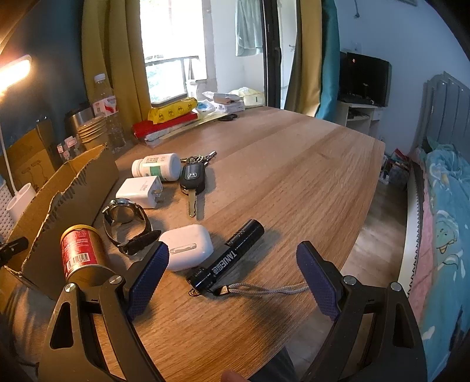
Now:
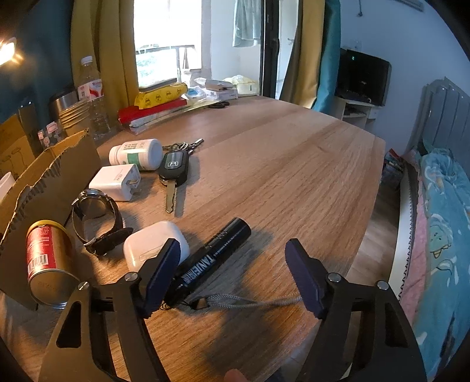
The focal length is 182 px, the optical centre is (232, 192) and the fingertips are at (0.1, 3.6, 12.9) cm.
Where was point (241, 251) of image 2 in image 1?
[254, 245]
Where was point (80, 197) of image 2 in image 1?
[110, 205]
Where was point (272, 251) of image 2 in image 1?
[280, 245]
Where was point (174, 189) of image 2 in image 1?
[195, 197]
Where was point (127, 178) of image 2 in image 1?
[152, 189]
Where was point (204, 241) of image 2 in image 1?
[224, 239]
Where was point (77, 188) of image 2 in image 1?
[102, 196]
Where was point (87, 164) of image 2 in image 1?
[109, 175]
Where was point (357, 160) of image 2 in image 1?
[356, 164]
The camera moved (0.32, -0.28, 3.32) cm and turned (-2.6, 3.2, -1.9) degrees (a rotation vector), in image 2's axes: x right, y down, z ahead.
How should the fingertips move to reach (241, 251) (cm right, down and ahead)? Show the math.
In image 1: (254, 245)
Lens distortion: too large to triangulate
Depth by eye ~ 14.4 cm
Right of the camera = (x - centre x) * depth / focal length = (241 - 232) * 14.4 / 182 = 0.7 cm
Down from the camera = (y - centre y) * depth / focal length = (251 - 192) * 14.4 / 182 = 4.7 cm
From the fingertips = (right, down, depth) - fingertips = (0.7, 4.7, 14.4) - (0.1, 3.6, 12.9) = (0.6, 1.1, 1.5) cm
If I closed now, would that point be between the fingertips? maybe
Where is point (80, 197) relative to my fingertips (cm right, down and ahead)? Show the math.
In image 1: (110, 205)
Lens distortion: too large to triangulate
Depth by eye ~ 14.1 cm
Right of the camera ~ -15.9 cm
Down from the camera ~ 0.5 cm
From the fingertips = (right, down, depth) - fingertips = (-15.9, 0.5, 14.1) - (0.1, 3.6, 12.9) = (-16.0, -3.1, 1.2) cm
If I closed now, would that point be between the fingertips? no
